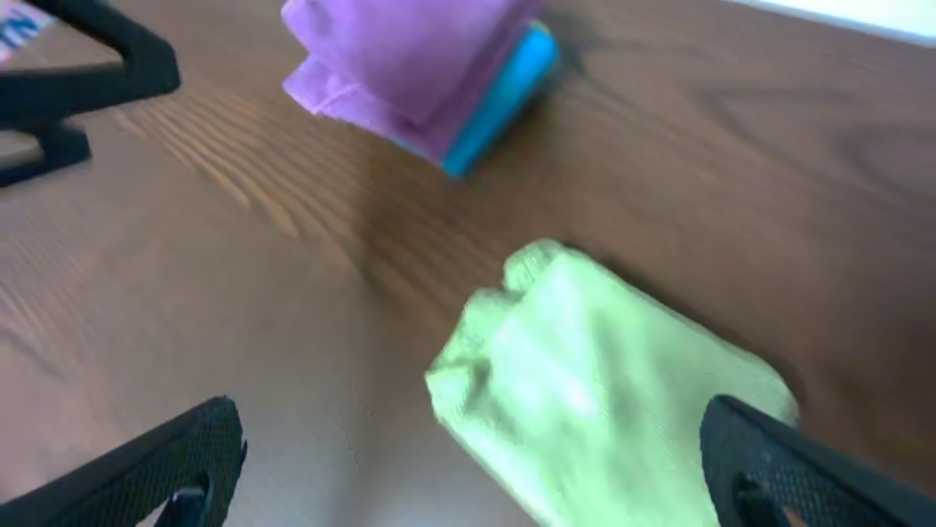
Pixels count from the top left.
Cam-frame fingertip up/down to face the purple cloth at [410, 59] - up
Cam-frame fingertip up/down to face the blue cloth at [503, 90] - up
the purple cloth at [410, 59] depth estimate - 302 millimetres
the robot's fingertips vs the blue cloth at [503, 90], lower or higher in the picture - lower
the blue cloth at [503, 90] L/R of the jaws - right
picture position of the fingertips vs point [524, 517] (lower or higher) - higher
